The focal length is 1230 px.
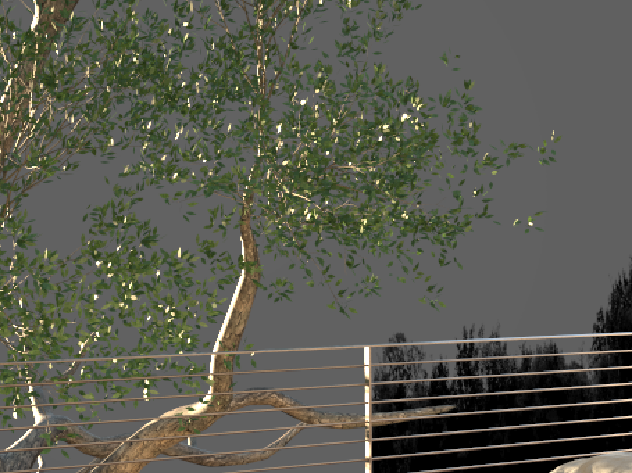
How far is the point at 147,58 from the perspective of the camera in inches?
323

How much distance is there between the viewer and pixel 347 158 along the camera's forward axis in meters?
8.28

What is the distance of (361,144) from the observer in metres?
7.93

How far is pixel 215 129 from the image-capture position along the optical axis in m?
9.02

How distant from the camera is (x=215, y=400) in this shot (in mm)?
11265
